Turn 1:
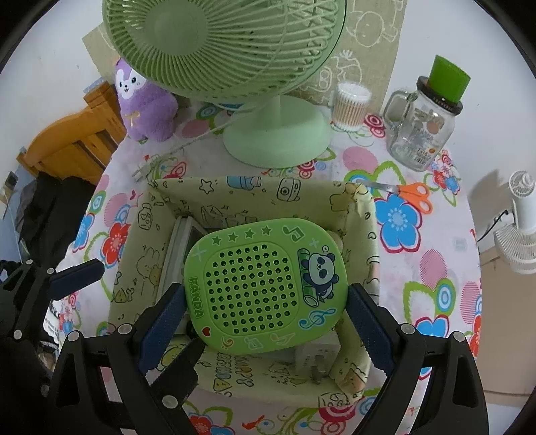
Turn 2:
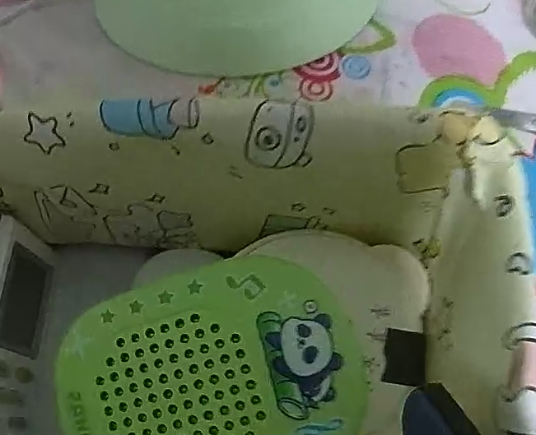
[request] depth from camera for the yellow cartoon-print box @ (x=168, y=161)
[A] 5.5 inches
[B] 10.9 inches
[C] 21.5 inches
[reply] [A] 5.5 inches
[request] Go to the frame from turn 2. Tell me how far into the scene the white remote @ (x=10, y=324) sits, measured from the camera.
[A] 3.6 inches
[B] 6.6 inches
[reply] [B] 6.6 inches
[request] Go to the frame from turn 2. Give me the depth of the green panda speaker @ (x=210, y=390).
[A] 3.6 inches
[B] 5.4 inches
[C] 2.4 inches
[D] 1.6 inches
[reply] [B] 5.4 inches
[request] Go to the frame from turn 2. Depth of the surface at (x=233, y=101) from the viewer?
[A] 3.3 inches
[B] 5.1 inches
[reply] [B] 5.1 inches
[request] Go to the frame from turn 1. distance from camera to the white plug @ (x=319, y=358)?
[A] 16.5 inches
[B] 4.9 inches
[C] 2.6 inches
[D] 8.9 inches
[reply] [B] 4.9 inches
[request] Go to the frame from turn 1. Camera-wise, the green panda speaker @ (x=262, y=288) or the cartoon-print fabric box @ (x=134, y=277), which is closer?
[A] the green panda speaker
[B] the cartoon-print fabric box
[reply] [A] the green panda speaker
